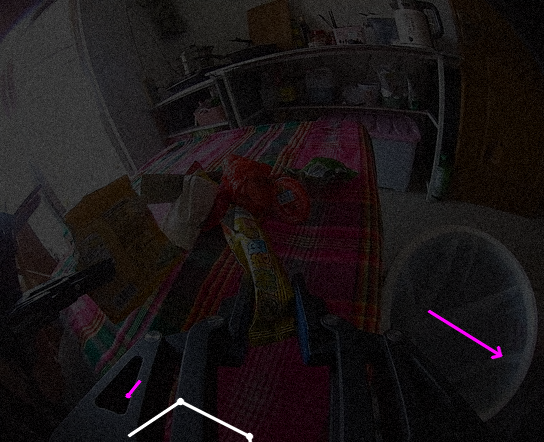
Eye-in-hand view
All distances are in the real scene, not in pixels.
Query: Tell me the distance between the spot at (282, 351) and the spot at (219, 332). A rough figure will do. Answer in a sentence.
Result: The estimated distance from the spot at (219, 332) to the spot at (282, 351) is 7 centimeters.
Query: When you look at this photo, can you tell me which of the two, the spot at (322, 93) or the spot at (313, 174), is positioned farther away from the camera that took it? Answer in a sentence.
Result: Seen from the camera, of the spot at (322, 93) and the spot at (313, 174) the further one is the spot at (322, 93).
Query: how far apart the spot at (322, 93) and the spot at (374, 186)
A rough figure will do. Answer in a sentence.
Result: From the spot at (322, 93) to the spot at (374, 186) it is 103 centimeters.
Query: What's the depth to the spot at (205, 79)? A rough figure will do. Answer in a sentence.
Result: Measured from the camera, the spot at (205, 79) is 91 centimeters away.
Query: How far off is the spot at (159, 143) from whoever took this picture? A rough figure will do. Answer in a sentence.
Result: In camera coordinates, the spot at (159, 143) has a depth of 134 centimeters.
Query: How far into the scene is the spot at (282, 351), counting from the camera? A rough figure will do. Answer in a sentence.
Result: The spot at (282, 351) appears at a camera distance of 12 centimeters.
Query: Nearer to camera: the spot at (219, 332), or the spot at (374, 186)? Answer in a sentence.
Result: Out of the spot at (219, 332) and the spot at (374, 186), closest to the camera is the spot at (219, 332).
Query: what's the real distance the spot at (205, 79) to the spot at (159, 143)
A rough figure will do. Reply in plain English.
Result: Straight-line distance, the spot at (205, 79) to the spot at (159, 143): 67 centimeters.
